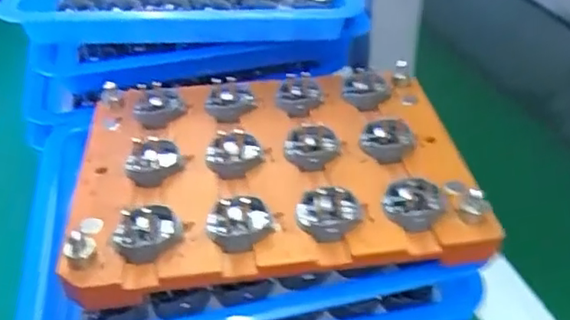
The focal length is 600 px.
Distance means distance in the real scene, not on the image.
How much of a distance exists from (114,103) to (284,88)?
0.096m

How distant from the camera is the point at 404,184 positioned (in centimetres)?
27.4

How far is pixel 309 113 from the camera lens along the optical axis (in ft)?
1.089

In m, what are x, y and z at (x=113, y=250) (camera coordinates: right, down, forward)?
(-0.071, 0.038, 0.256)

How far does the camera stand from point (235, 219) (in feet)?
0.870

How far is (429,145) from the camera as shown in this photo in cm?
30.8

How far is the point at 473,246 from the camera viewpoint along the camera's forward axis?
0.254 m

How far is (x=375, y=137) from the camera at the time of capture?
307 mm

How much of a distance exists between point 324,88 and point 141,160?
0.117 metres

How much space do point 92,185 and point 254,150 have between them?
0.259ft

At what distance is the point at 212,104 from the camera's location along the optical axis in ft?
1.114

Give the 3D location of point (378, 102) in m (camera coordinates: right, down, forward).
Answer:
(0.053, -0.033, 0.339)

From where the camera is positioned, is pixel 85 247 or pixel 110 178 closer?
pixel 85 247

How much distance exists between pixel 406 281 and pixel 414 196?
0.038m

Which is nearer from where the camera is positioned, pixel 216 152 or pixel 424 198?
pixel 424 198

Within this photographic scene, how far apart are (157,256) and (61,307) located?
0.072 m

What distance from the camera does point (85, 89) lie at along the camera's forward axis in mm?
378

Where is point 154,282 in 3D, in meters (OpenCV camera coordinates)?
(-0.052, 0.049, 0.243)

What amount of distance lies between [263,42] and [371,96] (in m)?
0.076

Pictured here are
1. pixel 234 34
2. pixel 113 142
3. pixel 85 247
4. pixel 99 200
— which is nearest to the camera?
pixel 85 247

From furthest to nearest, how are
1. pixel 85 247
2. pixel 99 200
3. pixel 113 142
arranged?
1. pixel 113 142
2. pixel 99 200
3. pixel 85 247

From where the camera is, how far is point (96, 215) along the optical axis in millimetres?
273
